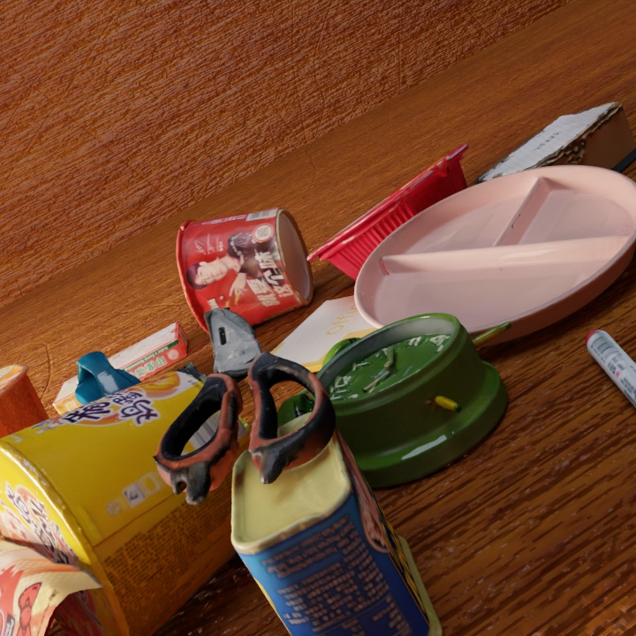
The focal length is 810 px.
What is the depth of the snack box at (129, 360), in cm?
94.3
